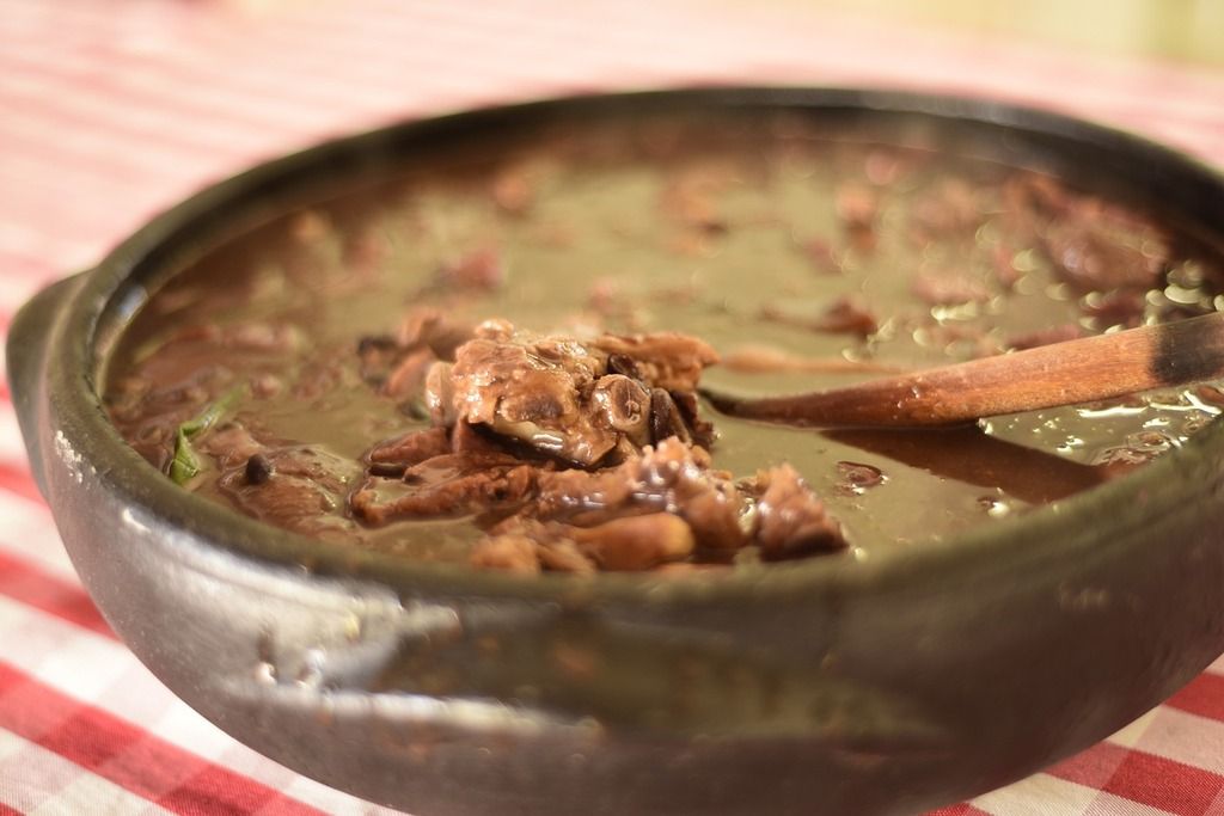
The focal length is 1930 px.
Quick one: point [1008, 278] nearer the lens than point [1048, 378]?
no
What is the distance between the camera and the chopped green onion, in centimeters?
44.3
Compare the depth of point [1170, 646] and point [1198, 221]; which is closer to the camera?
point [1170, 646]
The meat chunk at pixel [568, 388] — depth, in centimeters?
41.0
Please compute the straight-line distance between the meat chunk at pixel [568, 388] and the chopped green onion at pixel [194, 428]. (in centimeters)
9.3
What's the length of the vector from point [1170, 646] to point [1198, 221], in centimeters?
17.4
